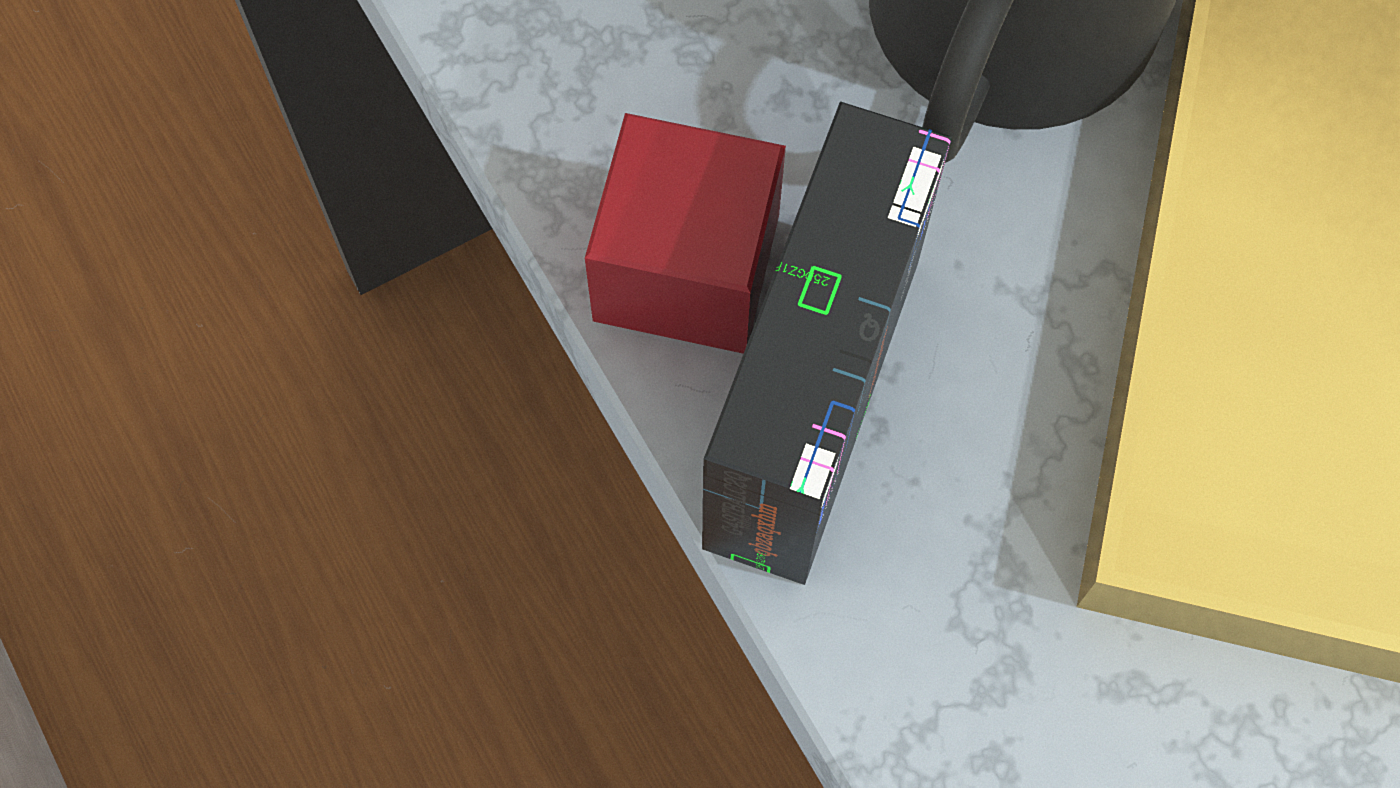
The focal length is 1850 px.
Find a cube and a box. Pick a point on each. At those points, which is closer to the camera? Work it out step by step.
Cube: at (684, 232), depth ≈ 46.4 cm
Box: at (820, 342), depth ≈ 42.0 cm
Depths: 42.0 < 46.4
Closer to the camera: box
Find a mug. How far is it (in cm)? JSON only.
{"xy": [1026, 61], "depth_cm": 48.9}
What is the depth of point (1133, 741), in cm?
46.1
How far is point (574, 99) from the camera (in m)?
0.53
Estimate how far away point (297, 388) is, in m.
1.21
